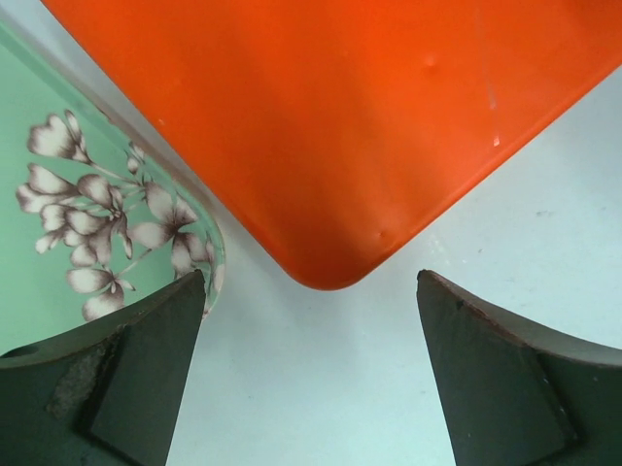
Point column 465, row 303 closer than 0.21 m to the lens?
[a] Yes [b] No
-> a
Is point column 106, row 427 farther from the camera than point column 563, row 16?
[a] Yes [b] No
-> b
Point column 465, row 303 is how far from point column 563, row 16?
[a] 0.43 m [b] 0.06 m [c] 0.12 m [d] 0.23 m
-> c
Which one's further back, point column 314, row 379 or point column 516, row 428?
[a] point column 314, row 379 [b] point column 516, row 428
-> a
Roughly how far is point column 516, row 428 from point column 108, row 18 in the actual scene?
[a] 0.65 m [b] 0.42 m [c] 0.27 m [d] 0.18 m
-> d
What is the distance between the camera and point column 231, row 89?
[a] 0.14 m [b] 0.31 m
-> a
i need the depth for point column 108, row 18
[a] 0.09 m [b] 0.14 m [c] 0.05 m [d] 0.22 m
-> b
